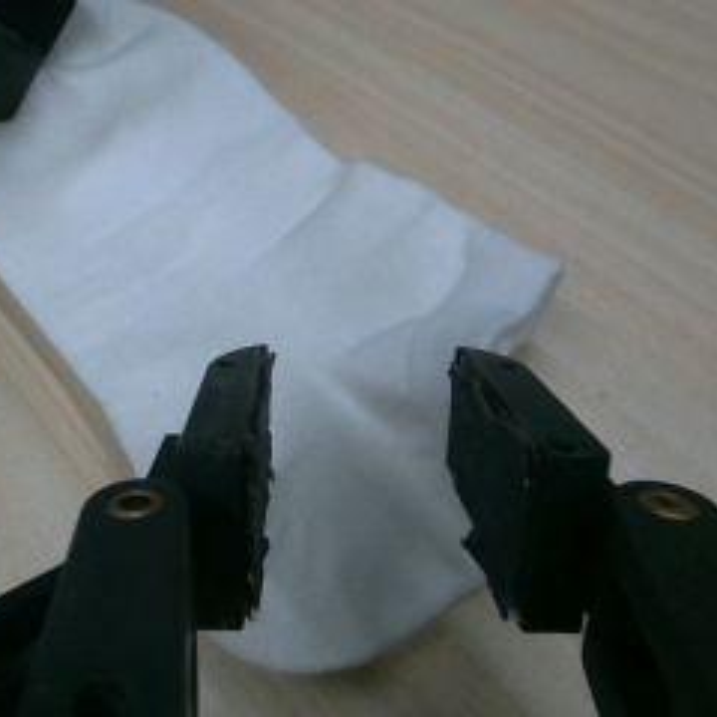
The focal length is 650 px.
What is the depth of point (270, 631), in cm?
9.5
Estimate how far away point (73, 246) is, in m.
0.158
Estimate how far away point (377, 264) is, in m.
0.130
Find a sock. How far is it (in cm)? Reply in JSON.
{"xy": [183, 237], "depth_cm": 15.3}
